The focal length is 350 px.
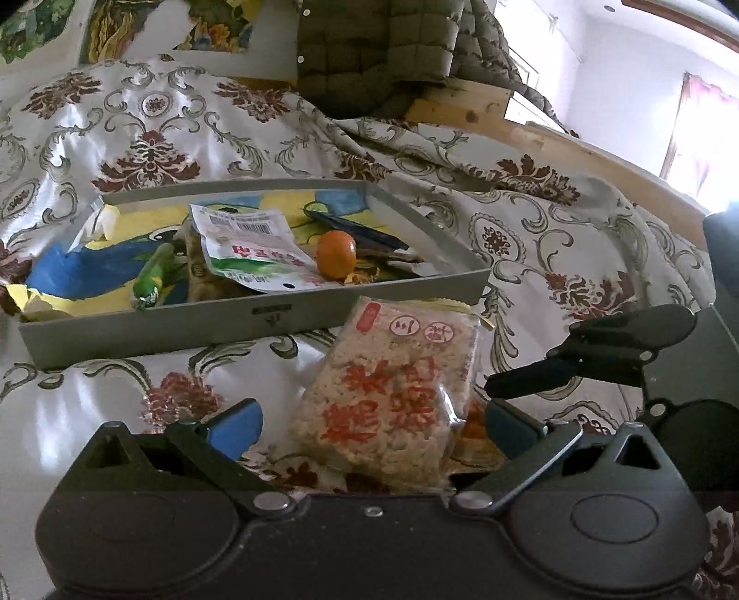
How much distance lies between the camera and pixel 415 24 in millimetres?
529

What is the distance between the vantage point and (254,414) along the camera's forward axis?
0.126 metres

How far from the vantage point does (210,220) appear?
0.252 metres

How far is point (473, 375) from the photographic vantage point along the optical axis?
162mm

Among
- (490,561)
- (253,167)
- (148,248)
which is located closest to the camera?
(490,561)

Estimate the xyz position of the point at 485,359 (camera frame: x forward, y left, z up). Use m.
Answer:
(0.245, -0.082, -0.030)

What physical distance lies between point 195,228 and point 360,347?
0.154m

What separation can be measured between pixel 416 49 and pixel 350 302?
639mm

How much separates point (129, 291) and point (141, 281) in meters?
0.082

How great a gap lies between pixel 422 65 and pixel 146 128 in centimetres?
52.3

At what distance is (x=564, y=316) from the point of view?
310 millimetres

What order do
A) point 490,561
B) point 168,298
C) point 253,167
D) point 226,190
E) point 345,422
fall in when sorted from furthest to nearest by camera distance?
point 253,167
point 226,190
point 168,298
point 345,422
point 490,561

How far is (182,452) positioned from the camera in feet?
0.236

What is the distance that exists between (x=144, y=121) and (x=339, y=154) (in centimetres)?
34.7

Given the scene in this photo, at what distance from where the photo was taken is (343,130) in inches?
24.96

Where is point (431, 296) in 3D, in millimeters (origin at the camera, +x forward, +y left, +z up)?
(250, -41, 16)

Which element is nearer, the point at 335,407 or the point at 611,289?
the point at 335,407

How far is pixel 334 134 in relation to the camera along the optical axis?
1.993 ft

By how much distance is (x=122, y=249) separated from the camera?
25.9 cm

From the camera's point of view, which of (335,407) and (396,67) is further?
(396,67)

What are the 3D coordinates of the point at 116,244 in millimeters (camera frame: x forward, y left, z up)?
(262, 252, 72)

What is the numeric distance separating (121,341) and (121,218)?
23.3 centimetres

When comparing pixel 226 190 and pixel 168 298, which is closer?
pixel 168 298
